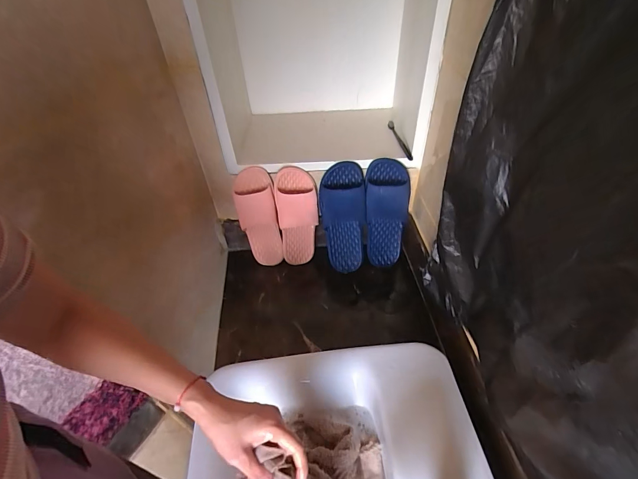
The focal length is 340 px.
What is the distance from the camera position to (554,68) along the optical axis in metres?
0.321

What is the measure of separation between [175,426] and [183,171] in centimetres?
95.9

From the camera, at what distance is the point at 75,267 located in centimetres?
66.5

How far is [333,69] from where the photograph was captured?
1.022 meters

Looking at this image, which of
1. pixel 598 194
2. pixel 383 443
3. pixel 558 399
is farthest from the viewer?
pixel 383 443

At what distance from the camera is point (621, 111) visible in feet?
0.869

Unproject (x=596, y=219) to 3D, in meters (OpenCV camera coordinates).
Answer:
(0.224, -0.016, 0.274)

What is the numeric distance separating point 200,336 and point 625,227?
0.962 meters

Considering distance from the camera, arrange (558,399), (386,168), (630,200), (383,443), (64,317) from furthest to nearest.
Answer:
(386,168) → (383,443) → (64,317) → (558,399) → (630,200)

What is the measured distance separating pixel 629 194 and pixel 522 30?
0.194 metres

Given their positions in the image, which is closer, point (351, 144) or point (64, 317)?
point (64, 317)

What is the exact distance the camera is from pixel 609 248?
0.854 feet

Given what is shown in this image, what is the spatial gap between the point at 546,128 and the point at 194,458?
0.653 metres

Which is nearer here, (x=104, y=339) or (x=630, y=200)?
(x=630, y=200)

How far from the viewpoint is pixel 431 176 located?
802mm

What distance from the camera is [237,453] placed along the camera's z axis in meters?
0.387

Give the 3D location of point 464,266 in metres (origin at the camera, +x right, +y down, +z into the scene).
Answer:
(0.240, 0.044, 0.559)

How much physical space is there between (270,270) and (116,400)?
90.5cm

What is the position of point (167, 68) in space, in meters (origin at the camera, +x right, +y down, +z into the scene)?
(-0.288, -0.325, 0.644)

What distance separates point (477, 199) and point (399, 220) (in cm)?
40.6

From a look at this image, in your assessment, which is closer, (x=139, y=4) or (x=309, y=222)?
(x=139, y=4)

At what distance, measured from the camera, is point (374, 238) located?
88.4cm

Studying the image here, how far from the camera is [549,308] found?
0.315m
